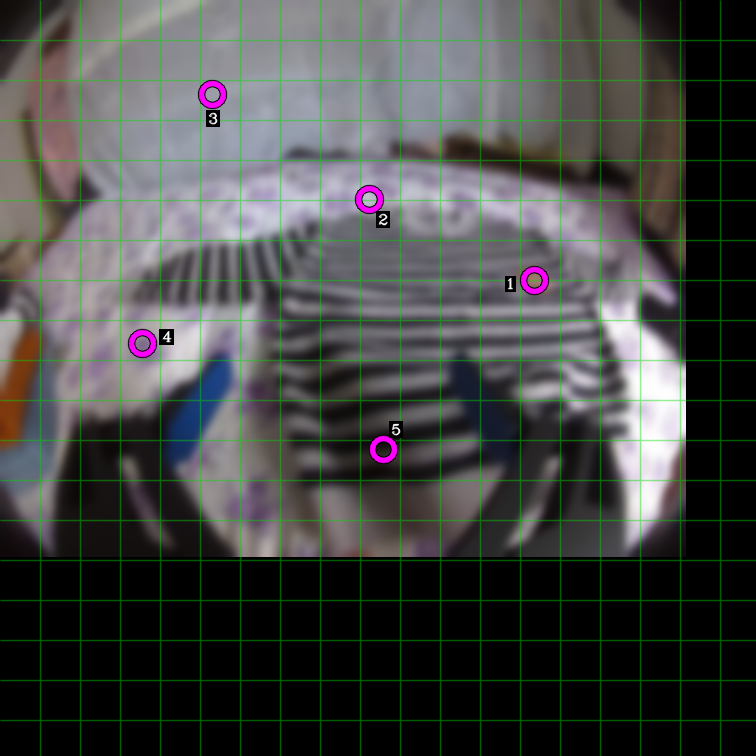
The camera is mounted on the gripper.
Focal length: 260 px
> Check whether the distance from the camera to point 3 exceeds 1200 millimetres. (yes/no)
No
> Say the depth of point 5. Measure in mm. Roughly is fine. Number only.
146
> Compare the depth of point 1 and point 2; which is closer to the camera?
point 1
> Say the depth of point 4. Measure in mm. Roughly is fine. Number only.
236
